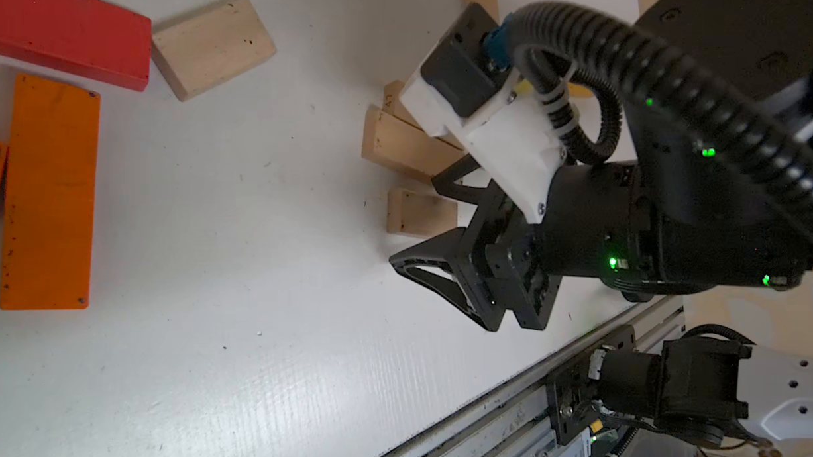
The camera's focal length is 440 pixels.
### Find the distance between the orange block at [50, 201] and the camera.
0.179 m

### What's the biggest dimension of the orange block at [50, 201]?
0.087 m

